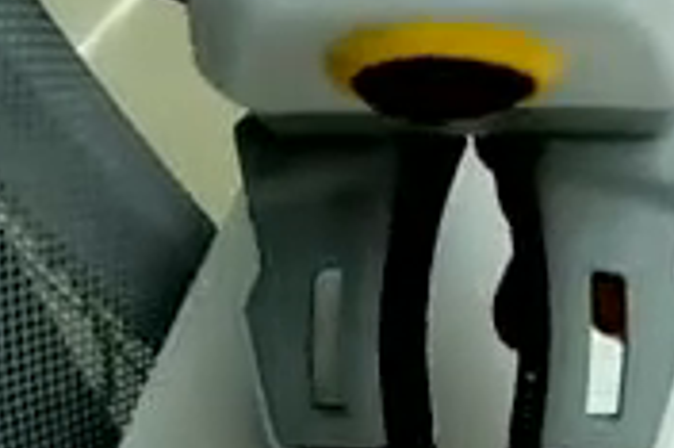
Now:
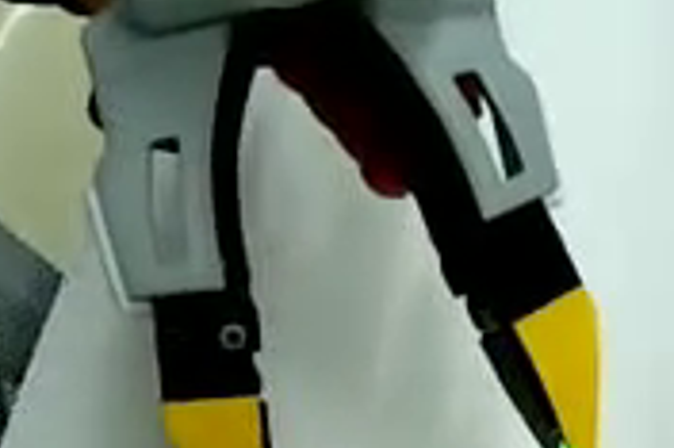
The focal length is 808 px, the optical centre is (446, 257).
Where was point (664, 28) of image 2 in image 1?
out of view
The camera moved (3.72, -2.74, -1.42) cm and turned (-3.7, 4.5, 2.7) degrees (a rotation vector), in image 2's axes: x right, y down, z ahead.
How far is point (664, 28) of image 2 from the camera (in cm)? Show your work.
In image 1: out of view, so can't triangulate
Depth ≈ 35.4 cm
